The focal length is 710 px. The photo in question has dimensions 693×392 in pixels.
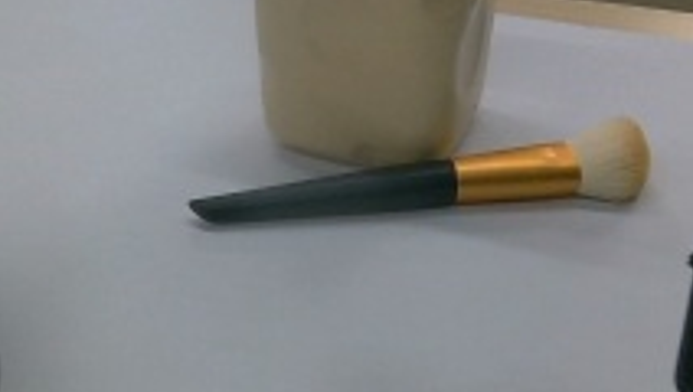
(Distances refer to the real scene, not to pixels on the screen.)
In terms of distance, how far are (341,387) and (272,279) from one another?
2.01 inches

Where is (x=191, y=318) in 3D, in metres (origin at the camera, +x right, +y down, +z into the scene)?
(-0.050, 0.039, 0.223)

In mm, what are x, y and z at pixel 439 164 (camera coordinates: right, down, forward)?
(34, -11, 270)

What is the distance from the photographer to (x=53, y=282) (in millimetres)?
234

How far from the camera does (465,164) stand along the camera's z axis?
27.0cm

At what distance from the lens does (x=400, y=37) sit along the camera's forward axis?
0.251 meters

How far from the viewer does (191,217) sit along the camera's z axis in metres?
0.267

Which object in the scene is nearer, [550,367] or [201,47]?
[550,367]

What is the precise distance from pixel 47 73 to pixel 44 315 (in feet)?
0.630

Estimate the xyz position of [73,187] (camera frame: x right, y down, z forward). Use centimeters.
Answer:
(-11.2, -0.3, 28.0)

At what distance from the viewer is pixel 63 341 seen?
213 mm

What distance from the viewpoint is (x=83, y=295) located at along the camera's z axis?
23.0 cm

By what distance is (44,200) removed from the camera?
273mm

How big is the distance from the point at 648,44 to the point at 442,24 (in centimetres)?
20.0

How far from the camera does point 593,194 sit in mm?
275

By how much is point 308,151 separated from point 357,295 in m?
0.084

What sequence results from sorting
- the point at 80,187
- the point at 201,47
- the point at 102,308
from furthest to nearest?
1. the point at 201,47
2. the point at 80,187
3. the point at 102,308

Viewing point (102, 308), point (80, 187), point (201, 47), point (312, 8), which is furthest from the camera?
point (201, 47)

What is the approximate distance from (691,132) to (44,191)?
0.275 meters

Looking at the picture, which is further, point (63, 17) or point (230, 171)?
point (63, 17)

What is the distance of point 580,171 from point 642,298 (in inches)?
2.22

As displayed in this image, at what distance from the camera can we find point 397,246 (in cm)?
25.5

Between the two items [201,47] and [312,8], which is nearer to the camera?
[312,8]
